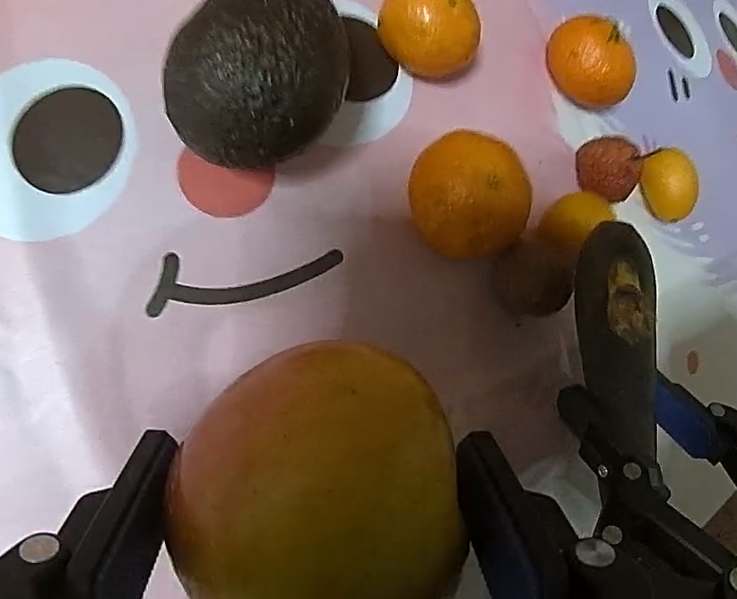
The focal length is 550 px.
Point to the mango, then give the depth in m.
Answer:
(318, 507), 0.077 m

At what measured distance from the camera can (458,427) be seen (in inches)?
8.15

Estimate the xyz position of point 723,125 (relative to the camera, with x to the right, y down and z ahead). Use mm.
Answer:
(242, -115, 302)

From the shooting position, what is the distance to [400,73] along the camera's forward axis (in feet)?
0.69

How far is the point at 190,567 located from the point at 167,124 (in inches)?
5.82

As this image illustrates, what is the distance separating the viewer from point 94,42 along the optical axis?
0.552 feet

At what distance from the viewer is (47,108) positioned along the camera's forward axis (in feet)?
0.53

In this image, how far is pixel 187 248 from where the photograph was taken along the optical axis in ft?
0.58

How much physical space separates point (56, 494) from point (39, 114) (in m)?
0.13

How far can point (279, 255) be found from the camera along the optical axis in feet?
0.61

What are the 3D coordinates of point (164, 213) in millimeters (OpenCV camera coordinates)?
(-68, -29, 174)

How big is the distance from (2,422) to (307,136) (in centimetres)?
13.4

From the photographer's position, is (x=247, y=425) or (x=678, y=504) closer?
(x=247, y=425)

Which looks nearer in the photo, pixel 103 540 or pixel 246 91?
pixel 103 540

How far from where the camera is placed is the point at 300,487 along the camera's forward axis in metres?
0.08

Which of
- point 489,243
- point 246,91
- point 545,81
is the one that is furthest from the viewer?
point 545,81

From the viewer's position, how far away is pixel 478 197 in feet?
0.59

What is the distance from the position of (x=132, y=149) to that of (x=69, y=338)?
0.07m
